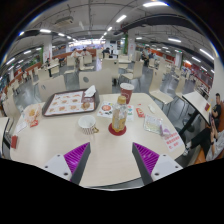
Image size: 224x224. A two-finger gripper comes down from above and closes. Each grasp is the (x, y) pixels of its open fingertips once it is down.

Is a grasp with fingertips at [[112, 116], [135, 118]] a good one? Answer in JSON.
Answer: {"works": false, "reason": "misses"}

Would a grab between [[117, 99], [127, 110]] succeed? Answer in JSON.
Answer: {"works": true}

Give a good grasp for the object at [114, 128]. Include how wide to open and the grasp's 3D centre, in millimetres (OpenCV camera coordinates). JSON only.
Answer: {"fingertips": [[110, 103], [131, 106]], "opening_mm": 81, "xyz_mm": [32, -26, 339]}

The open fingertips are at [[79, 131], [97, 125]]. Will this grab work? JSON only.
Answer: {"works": true}

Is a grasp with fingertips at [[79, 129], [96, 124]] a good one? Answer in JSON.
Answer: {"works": true}

